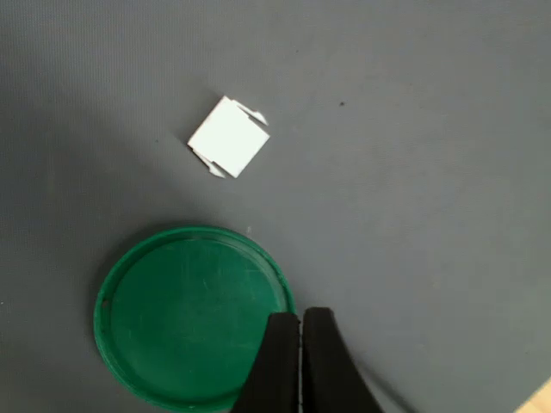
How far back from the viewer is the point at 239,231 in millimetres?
230

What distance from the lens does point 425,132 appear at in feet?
0.758

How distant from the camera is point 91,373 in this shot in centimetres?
23.7

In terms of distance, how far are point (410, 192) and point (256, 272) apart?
7.8 centimetres

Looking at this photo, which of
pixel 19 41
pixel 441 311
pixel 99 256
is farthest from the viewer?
pixel 441 311

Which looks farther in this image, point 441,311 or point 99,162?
point 441,311

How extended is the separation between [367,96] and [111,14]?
109 millimetres

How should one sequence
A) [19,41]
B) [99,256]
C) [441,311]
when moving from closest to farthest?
[19,41], [99,256], [441,311]

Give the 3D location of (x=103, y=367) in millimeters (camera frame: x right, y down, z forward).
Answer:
(-77, 73, 237)

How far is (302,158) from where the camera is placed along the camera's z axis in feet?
0.745

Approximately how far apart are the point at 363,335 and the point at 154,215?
0.112 m

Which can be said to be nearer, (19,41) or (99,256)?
(19,41)

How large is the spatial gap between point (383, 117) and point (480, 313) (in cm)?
10.7

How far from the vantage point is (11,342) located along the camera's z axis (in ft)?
0.754

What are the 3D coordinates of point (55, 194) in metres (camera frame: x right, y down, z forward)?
(-0.091, -0.005, 0.218)

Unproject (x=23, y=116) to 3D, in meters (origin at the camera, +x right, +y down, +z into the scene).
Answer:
(-0.101, -0.036, 0.211)

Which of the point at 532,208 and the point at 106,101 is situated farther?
the point at 532,208

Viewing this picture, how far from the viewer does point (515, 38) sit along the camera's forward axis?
22.7 centimetres

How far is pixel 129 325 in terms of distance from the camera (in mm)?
230

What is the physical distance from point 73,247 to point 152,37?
0.307ft

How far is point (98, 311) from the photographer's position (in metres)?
0.225

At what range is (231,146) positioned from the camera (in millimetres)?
222

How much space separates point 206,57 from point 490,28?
0.397 ft
